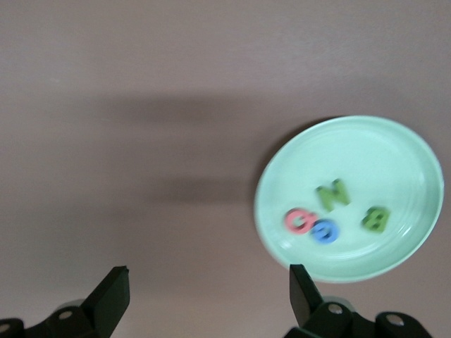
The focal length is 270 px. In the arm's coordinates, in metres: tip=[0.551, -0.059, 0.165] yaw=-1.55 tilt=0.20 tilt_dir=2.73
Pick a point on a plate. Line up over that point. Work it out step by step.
Plate: at (349, 193)
Going straight down, the gripper lands at: (228, 178)
Gap right in the picture ≈ 0.142 m
Gap up in the picture ≈ -0.017 m
Picture right, in the arm's axes = (cos(yaw), sin(yaw)) = (cos(-1.55), sin(-1.55)) = (0.021, -1.000)
Picture up, in the arm's axes = (-sin(yaw), cos(yaw)) = (1.000, 0.021)
Move = gap right * picture right + gap up * picture up = 0.142 * (0.021, -1.000) + (-0.017) * (1.000, 0.021) = (-0.014, -0.142) m
Target = tip + move = (0.551, -0.059) + (-0.014, -0.142) = (0.537, -0.201) m
Distance to move = sqrt((-0.014)^2 + (-0.142)^2) = 0.143 m
Lined up before moving (within 0.02 m)? 0.143 >= 0.02, so no
